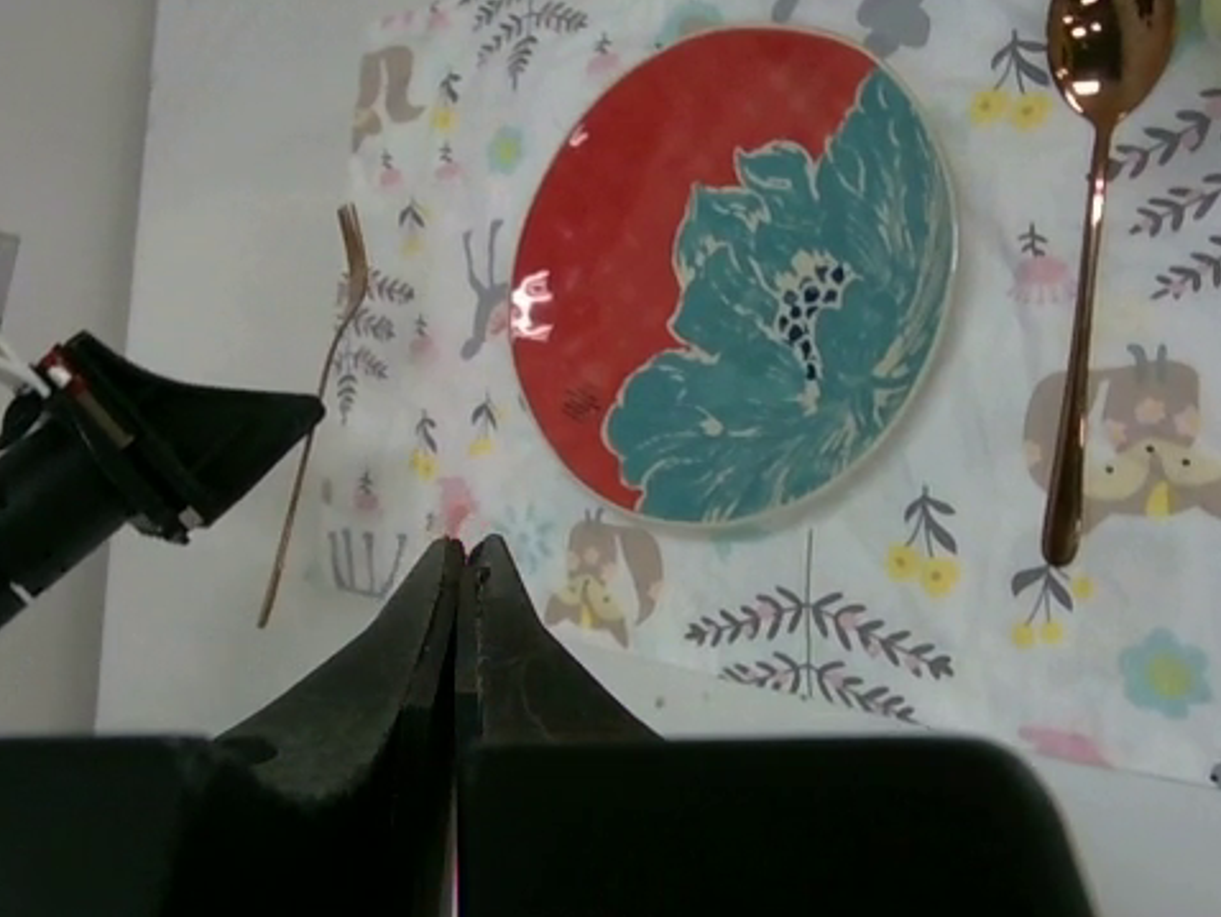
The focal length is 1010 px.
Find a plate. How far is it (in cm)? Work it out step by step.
Position in the image: (736, 266)
Endpoints: (733, 29), (733, 524)
Apparent size = 524 - 29 = 495 px
Physical size ≈ 20.9 cm
Depth = focal length × physical size / apparent size = 1010 × 20.9 / 495 = 42.6 cm
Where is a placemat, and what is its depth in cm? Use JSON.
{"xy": [905, 598], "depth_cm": 37.9}
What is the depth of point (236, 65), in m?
0.736
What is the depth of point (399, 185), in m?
0.596
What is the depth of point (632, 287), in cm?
46.7
